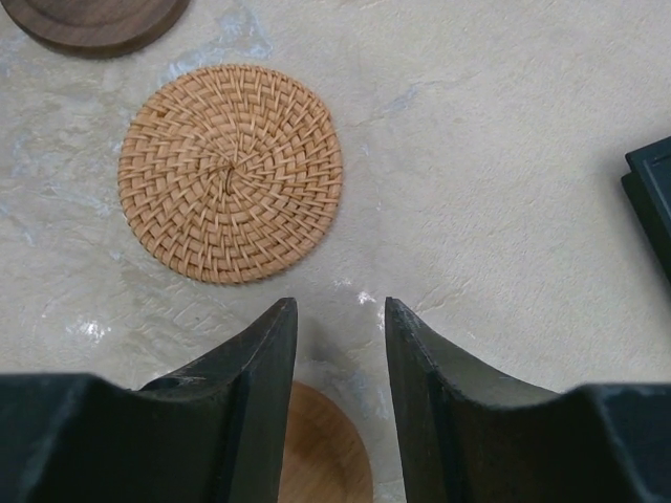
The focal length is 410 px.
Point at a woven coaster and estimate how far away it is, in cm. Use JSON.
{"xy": [231, 174], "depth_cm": 17.7}
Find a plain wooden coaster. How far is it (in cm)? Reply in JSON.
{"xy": [326, 451], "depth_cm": 16.5}
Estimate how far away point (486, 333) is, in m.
0.180
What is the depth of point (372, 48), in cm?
19.5
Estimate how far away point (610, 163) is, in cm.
19.3
